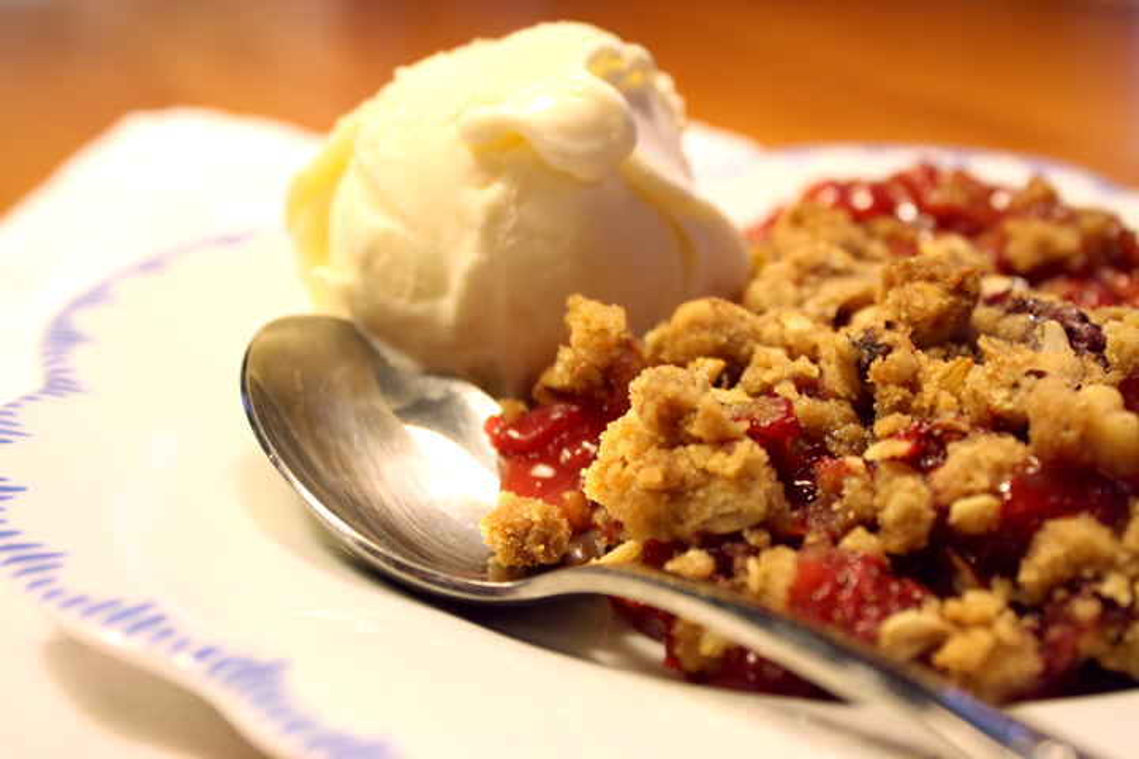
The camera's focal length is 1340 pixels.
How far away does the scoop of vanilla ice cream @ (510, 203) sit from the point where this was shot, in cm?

Roughly 19.2 centimetres

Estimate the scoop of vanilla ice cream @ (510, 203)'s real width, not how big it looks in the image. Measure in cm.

Roughly 5.9 centimetres

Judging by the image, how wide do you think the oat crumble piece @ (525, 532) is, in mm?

Roughly 11 millimetres

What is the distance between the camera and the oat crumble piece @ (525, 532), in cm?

Roughly 16.5 centimetres

